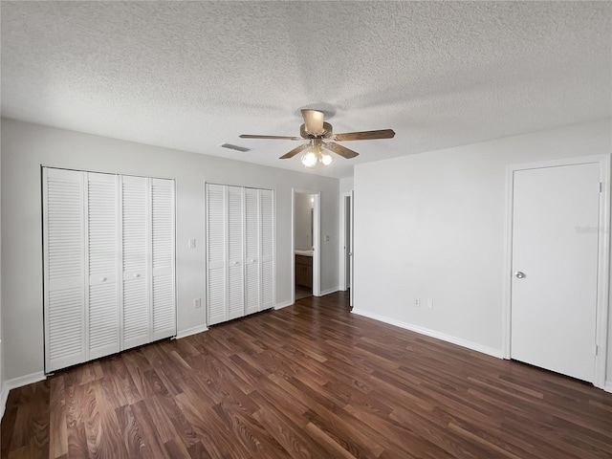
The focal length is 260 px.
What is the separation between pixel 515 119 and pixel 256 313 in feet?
13.4

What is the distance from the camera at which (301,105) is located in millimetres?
2023

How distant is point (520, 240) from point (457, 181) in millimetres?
934

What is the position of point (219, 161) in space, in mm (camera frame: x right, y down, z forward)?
(-1244, -983, 3723)

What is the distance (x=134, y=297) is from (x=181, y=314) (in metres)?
0.62

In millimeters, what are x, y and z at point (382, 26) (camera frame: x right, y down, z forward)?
(359, -960, 1224)

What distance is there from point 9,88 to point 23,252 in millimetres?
1439

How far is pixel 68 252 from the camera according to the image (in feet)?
8.53

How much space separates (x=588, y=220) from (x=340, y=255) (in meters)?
3.84

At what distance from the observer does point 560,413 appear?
203cm

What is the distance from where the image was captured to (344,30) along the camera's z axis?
1246mm

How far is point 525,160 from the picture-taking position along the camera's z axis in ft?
8.89

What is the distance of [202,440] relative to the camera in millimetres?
1799

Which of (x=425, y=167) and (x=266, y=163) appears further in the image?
(x=266, y=163)

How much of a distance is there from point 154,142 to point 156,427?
2780 millimetres

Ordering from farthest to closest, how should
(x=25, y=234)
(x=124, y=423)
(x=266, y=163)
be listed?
(x=266, y=163) > (x=25, y=234) > (x=124, y=423)

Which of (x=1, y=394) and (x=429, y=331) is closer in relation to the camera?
(x=1, y=394)

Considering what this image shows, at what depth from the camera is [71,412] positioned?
6.75ft

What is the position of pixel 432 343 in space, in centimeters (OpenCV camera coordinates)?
(157, 142, 322)

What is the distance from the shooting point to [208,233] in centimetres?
365

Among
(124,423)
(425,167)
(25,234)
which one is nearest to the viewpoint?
(124,423)

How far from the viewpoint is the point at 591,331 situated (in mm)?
2387

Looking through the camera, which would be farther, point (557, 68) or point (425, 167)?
point (425, 167)
